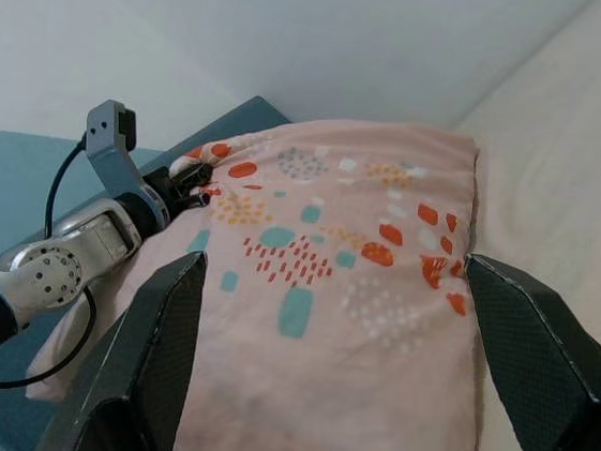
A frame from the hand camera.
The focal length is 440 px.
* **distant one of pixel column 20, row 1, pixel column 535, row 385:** Pixel column 20, row 1
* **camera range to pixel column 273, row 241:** 0.378m
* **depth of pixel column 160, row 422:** 0.077m
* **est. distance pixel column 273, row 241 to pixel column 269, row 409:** 0.139m
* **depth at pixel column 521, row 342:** 0.087m
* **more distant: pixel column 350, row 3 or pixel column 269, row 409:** Pixel column 350, row 3
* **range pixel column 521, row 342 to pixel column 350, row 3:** 0.912m
